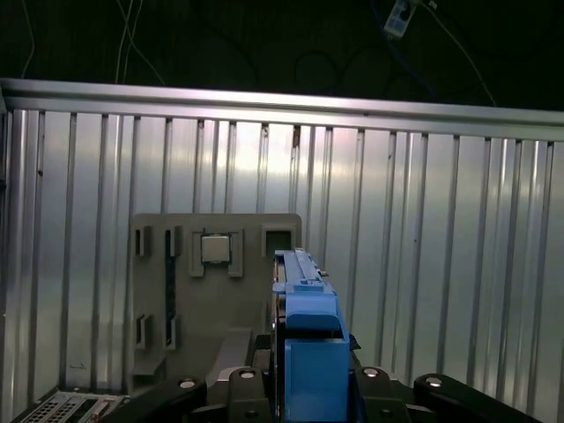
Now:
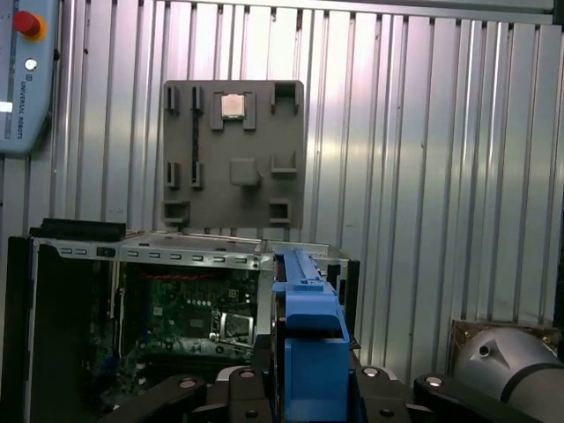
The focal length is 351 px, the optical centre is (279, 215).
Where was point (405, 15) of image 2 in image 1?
[424, 132]
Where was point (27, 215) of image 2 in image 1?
out of view
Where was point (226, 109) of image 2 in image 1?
[208, 253]
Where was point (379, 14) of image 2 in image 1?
[393, 131]
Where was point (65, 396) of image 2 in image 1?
out of view
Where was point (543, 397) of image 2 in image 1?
out of view
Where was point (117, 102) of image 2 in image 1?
[77, 237]
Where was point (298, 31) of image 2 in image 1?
[295, 148]
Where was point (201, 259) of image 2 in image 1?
out of view
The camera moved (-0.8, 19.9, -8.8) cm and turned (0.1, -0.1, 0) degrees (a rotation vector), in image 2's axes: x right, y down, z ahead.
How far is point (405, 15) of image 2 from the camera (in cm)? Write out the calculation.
In image 1: (424, 132)
Lens distortion: small
Without the rotation = (424, 132) rotated by (-0.1, 0.1, 0) degrees = (425, 133)
Shift in y = 133 − 15 = 118 px
Pixels from centre = 133 − 215 = -82 px
Depth = (focal length × move down − pixels from centre × move ahead) / shift = (351 × 19.9 − (-82) × (-8.8)) / 118 = (6984.9 − 721.6) / 118 = 6263.3 / 118 = 53.1 cm
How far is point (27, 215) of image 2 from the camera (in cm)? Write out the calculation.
In image 1: out of view, so can't triangulate
Estimated depth ≈ 52.9 cm
